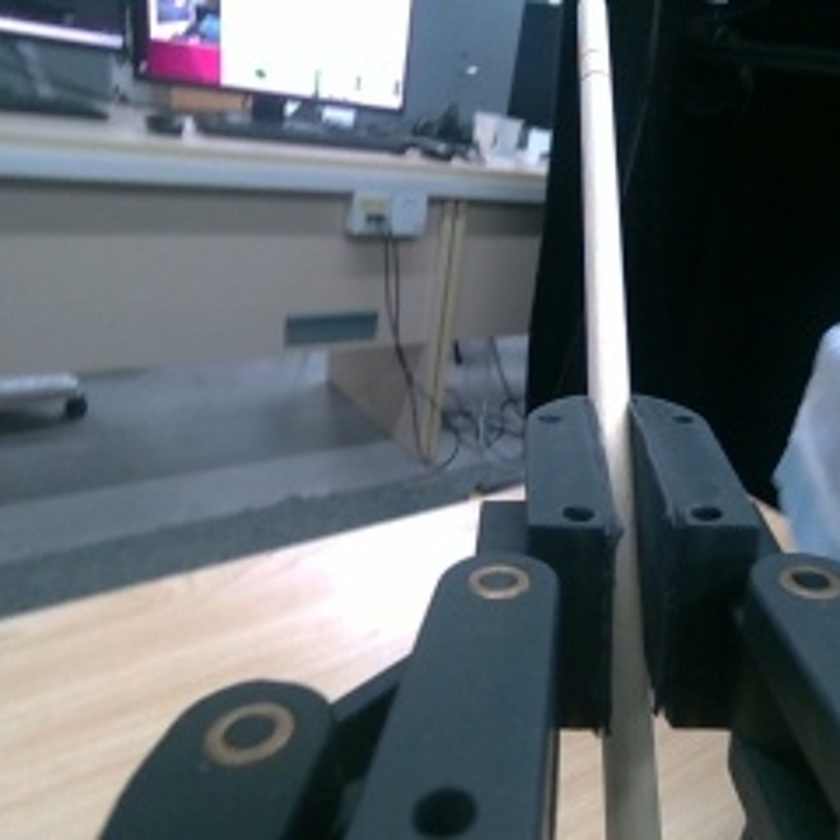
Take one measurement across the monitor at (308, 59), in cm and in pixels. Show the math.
Actual size: about 60.9 cm
Edges: (134, 59), (407, 59)
Size in the image = 407 - 134 = 273 px
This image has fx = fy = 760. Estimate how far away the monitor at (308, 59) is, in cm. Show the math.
Distance from the camera = focal length * actual size / size in the image = 760 * 60.9 / 273 = 169.5 cm
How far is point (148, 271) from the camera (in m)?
1.370
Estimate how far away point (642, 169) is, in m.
1.512
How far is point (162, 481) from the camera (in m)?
1.689
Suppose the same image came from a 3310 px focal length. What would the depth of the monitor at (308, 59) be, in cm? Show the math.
Distance from the camera = focal length * actual size / size in the image = 3310 * 60.9 / 273 = 738.4 cm
